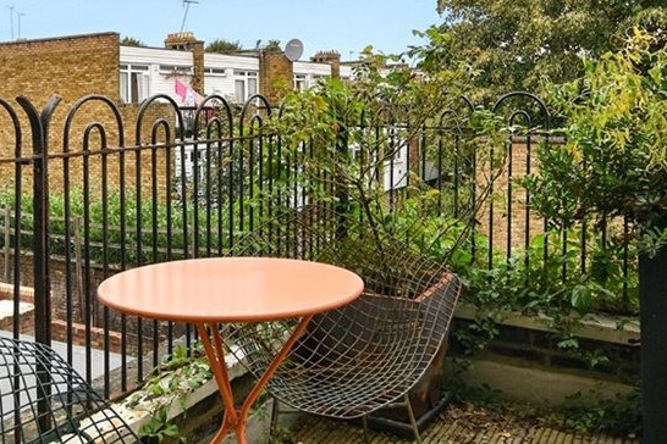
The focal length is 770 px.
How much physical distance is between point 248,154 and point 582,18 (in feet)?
42.3

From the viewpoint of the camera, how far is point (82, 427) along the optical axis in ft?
6.46

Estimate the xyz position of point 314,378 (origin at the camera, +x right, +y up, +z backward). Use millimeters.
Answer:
(-81, -539, -2877)

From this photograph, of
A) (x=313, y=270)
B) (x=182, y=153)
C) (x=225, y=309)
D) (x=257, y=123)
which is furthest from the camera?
(x=257, y=123)

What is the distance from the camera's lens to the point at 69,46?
780 inches

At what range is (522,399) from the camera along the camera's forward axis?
12.9 ft

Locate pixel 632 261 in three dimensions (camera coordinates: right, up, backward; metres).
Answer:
(1.33, -0.15, -3.75)

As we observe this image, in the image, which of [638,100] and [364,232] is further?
[364,232]

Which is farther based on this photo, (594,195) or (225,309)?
(594,195)

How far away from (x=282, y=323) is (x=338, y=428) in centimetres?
87

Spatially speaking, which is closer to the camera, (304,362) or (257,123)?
(304,362)

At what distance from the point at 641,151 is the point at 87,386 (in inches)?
82.5

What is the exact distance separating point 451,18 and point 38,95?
11.6m

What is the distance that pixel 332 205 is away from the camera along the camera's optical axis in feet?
12.1

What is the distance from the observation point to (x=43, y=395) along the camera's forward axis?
1.91 meters

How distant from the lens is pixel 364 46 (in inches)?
144

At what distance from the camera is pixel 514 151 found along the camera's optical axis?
4.06 meters

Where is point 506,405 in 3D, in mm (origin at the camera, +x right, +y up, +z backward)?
(786, -829, -3925)

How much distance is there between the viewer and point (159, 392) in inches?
104

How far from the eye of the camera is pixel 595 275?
12.3ft

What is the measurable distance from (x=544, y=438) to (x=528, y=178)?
1129mm

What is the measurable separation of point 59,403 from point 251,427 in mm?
1132

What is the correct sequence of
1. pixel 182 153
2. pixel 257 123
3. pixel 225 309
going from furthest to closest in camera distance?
pixel 257 123
pixel 182 153
pixel 225 309
